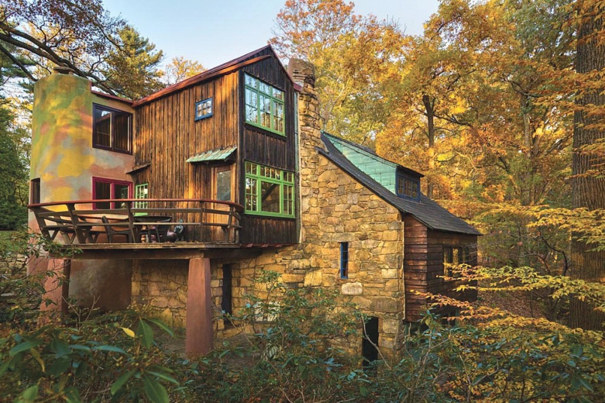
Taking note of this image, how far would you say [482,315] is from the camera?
20.9ft

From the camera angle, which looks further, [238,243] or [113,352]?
[238,243]

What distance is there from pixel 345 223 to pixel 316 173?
1872mm

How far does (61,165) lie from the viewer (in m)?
9.39

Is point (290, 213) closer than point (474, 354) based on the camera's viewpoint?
No

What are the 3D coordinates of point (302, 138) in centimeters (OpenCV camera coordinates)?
(-1, -198, 1072)

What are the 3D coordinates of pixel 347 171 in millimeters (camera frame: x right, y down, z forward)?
(1353, -914, 10281)

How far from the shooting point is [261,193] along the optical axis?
923 cm

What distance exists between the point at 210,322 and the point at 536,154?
1598cm

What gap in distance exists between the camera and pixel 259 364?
15.4 ft

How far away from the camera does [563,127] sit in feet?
49.6

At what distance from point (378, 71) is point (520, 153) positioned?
348 inches

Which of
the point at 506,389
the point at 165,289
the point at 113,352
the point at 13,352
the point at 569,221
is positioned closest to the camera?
the point at 13,352

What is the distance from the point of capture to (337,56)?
19.8m

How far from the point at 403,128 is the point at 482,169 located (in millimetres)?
5294

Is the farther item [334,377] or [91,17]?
[91,17]

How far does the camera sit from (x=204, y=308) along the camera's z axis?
23.3 feet

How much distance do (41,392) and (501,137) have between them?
1861 centimetres

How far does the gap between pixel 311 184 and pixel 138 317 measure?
9.01m

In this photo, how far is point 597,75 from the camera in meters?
5.84

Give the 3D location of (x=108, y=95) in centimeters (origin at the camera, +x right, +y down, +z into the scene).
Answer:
(-583, -318, 1018)

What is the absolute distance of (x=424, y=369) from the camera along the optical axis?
12.6ft

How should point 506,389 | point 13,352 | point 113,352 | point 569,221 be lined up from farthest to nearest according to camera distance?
1. point 569,221
2. point 506,389
3. point 113,352
4. point 13,352
